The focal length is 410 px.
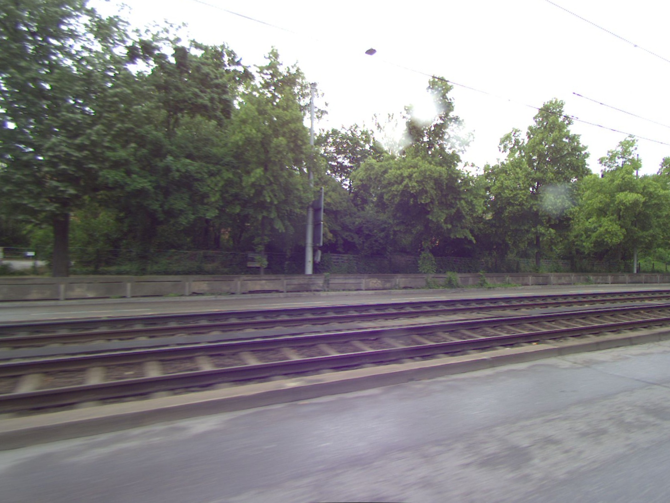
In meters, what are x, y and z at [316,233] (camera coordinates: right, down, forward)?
(-0.95, -0.91, 21.97)

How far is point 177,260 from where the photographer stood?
25.7 metres

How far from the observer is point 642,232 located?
104 ft

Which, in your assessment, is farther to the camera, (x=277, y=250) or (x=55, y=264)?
(x=277, y=250)

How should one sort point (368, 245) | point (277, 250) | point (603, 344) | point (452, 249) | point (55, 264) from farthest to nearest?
point (452, 249)
point (368, 245)
point (277, 250)
point (55, 264)
point (603, 344)

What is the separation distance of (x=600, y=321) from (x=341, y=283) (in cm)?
1346

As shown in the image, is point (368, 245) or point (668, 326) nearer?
point (668, 326)

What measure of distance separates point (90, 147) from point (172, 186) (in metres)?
4.42

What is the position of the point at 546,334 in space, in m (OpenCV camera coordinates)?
(4.05, 1.53, 7.62)

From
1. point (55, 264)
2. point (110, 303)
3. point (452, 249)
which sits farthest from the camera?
point (452, 249)

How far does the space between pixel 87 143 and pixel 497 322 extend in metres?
15.6

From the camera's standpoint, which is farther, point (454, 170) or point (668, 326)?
point (454, 170)

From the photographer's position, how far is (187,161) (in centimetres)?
1711

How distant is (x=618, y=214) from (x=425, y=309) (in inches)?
1306

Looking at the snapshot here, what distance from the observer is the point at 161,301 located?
15224mm

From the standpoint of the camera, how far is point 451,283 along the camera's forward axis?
23762mm

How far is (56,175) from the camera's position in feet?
52.6

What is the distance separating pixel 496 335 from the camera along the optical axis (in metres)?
7.04

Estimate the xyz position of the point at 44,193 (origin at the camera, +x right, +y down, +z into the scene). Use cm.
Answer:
(-1091, -208, 1635)

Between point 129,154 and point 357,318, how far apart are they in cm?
1161

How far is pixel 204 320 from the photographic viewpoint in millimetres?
9644

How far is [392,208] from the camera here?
84.0 feet

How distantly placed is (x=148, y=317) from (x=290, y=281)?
10.5 metres
